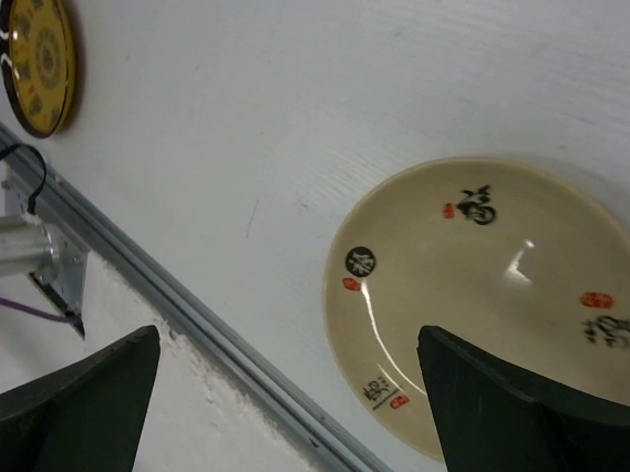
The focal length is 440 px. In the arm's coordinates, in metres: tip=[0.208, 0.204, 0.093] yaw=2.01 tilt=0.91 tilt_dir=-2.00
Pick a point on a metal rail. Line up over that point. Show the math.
Metal rail: pixel (243, 366)
Going straight down, the gripper lands at: (412, 283)
Error right in the picture ≈ -0.132 m
Error up in the picture ≈ -0.083 m
Picture right, in the arm's axes = (cos(yaw), sin(yaw)) = (cos(2.01), sin(2.01)) = (-0.425, 0.905)
Picture up, in the arm's axes = (-sin(yaw), cos(yaw)) = (-0.905, -0.425)
Move = error right × picture right + error up × picture up = -0.132 × (-0.425, 0.905) + (-0.083) × (-0.905, -0.425) = (0.131, -0.084) m
New position = tip + move = (0.208, 0.204) + (0.131, -0.084) = (0.339, 0.120) m
Distance to move = √(0.131² + (-0.084)²) = 0.156 m
Lined up before moving (within 0.02 m)? 0.156 ≥ 0.02, so no
